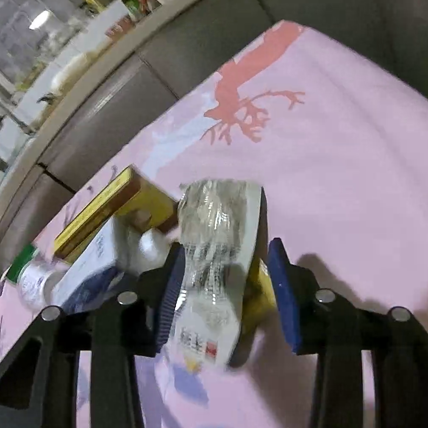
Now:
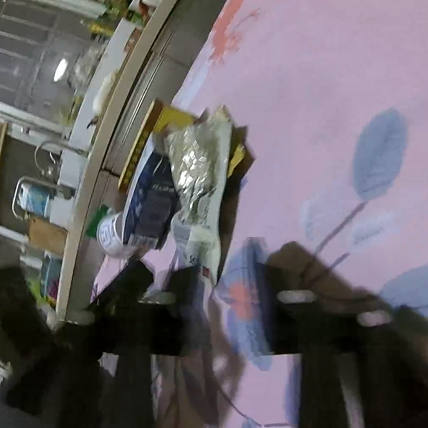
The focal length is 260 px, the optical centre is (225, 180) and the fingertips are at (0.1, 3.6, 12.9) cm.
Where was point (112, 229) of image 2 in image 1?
[38, 290]
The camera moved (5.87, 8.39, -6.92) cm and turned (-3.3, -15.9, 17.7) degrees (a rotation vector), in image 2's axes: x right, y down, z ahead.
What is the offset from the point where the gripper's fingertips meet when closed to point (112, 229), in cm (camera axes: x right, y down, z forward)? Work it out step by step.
In image 1: (38, 290)
Lens distortion: too large to triangulate
Estimated depth ≈ 31.5 cm
Right of the camera ≈ -14.9 cm
Down from the camera ≈ 6.6 cm
From the fingertips = (right, down, depth) - fingertips = (-14.9, 6.6, 31.5) - (0.1, 3.6, 12.9) = (-15.0, 3.0, 18.6) cm
If I closed now, would that point be between the fingertips? no
